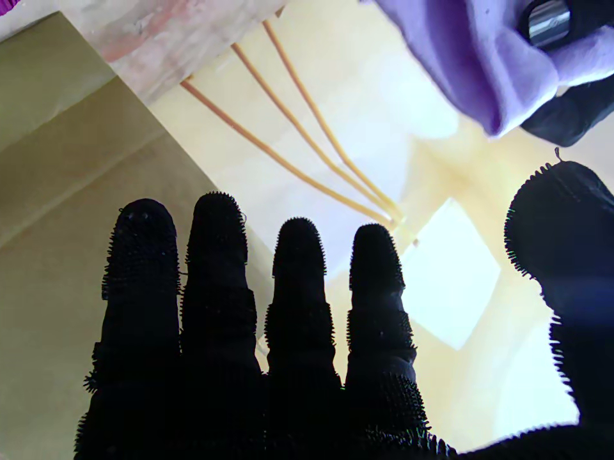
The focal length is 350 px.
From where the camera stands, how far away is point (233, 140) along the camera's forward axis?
1.769ft

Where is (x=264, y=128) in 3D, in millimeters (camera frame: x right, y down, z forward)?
(-67, -160, 554)

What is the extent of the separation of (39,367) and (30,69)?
0.641ft

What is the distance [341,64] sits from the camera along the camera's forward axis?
0.59 meters

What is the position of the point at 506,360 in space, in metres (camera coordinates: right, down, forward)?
(0.335, 0.219, 0.587)

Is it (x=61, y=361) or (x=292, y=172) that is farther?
(x=292, y=172)

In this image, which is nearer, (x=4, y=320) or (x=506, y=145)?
(x=4, y=320)

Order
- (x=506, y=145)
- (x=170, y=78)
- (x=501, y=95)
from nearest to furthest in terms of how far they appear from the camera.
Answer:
(x=501, y=95), (x=170, y=78), (x=506, y=145)

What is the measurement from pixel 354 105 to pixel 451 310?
377 millimetres

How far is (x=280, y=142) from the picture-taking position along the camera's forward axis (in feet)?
1.84

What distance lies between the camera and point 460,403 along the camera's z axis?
0.53 m

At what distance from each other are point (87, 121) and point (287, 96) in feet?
1.22

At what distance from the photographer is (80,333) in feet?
0.71

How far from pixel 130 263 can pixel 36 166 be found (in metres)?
0.20

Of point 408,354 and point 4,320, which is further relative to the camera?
point 4,320

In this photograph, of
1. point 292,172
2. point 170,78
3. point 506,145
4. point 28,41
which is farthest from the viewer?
point 506,145

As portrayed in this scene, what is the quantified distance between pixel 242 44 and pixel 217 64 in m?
0.05

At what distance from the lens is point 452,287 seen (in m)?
0.58

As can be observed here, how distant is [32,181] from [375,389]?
24.8cm

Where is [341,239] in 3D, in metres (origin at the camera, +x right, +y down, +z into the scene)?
(0.053, 0.015, 0.543)

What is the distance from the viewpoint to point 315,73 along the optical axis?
580 mm

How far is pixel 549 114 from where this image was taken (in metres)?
0.18

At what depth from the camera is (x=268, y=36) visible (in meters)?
0.55
